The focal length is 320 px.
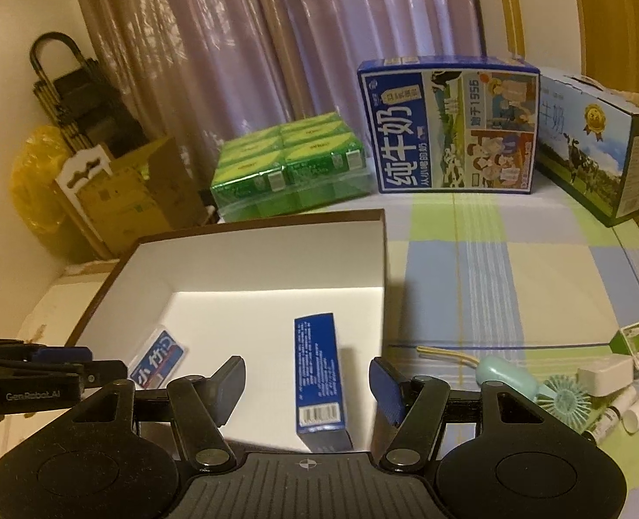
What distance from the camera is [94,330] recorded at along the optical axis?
321 mm

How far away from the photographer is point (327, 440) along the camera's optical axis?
0.235 m

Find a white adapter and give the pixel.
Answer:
[604,374]

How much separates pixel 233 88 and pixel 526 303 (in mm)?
1532

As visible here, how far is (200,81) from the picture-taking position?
1.372m

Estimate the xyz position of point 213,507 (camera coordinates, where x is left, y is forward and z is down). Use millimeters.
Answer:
(17, 39, 40)

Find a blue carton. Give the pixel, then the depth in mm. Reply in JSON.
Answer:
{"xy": [318, 376], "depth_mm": 259}

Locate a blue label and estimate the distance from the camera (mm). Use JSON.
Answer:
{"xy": [158, 361], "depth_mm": 346}

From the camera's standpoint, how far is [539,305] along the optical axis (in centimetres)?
32.6

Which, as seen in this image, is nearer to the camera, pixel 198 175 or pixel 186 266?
pixel 186 266

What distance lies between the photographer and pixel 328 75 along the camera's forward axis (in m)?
1.279

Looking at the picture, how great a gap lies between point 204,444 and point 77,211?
141.9 centimetres

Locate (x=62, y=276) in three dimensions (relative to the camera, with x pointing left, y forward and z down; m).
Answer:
(1.273, 1.246, 0.056)

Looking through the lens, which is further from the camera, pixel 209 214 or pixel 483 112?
pixel 209 214

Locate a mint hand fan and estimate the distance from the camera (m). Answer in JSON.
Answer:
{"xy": [563, 396], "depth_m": 0.213}

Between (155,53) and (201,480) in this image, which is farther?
(155,53)

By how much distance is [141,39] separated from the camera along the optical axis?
120.9 centimetres

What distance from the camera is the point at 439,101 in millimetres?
422

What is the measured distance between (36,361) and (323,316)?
0.854ft

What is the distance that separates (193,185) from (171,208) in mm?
187

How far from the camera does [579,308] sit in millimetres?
305
